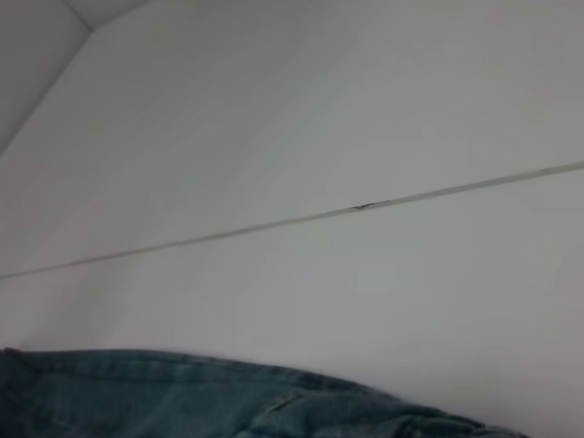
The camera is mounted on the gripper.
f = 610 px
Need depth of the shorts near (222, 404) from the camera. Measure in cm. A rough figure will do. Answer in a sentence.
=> The shorts near (222, 404) is at a depth of 35 centimeters.
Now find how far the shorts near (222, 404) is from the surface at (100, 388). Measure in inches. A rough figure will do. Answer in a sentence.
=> In the real scene, the surface at (100, 388) and the shorts near (222, 404) are separated by 5 inches, point to point.
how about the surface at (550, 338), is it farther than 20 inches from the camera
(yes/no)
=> No.
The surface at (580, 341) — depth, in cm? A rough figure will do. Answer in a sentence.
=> From the viewpoint of this photo, the surface at (580, 341) is 27 centimeters away.
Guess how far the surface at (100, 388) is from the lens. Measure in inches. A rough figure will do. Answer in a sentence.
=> From the lens, the surface at (100, 388) is about 17 inches away.
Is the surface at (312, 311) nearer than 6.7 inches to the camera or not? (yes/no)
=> No.
